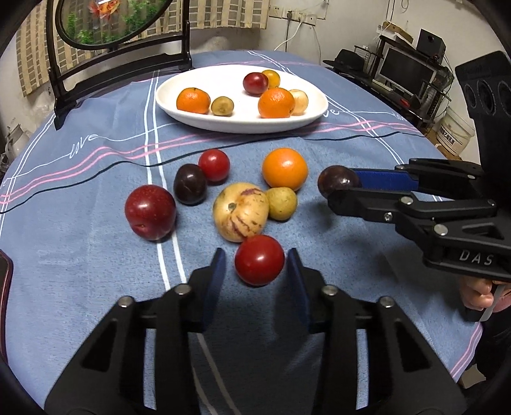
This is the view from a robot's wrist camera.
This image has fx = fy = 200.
Should the photographer's focus distance for the red tomato at x=259, y=255 be set nearer or farther compared with that for the monitor? -> nearer
If this photo were flipped top-to-bottom, on which side of centre would the monitor be: right or left? -> right
Which way does the red tomato at x=259, y=255 slide in the picture if it's pulled toward the monitor, left or right? -> right
Which of the red tomato at x=259, y=255 or the monitor could a straight wire from the camera reach only using the longer length? -> the monitor
